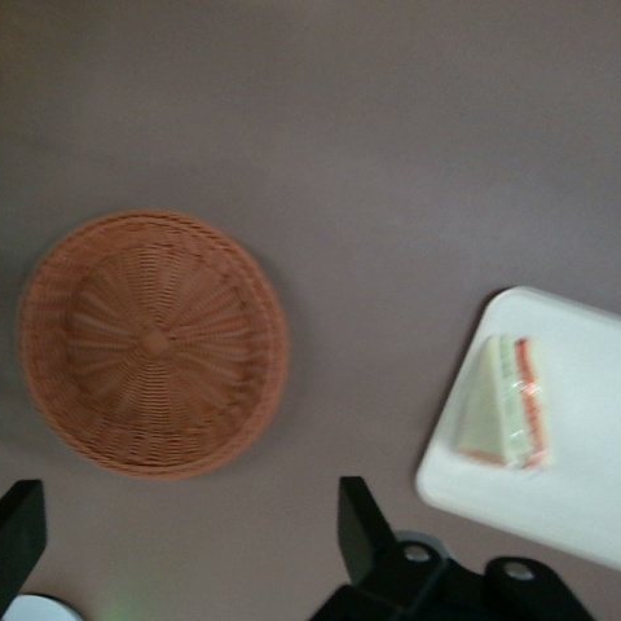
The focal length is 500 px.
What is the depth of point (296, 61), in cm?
53.0
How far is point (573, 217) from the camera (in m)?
0.528
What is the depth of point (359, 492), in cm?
13.3
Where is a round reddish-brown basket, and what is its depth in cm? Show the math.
Location: (153, 326)
Endpoints: (18, 344), (286, 344)
Size in pixels = 286 - 18 = 268 px
Real size ≈ 29.7 cm
Depth = focal length · real size / size in pixels = 500 · 29.7 / 268 = 55.4 cm
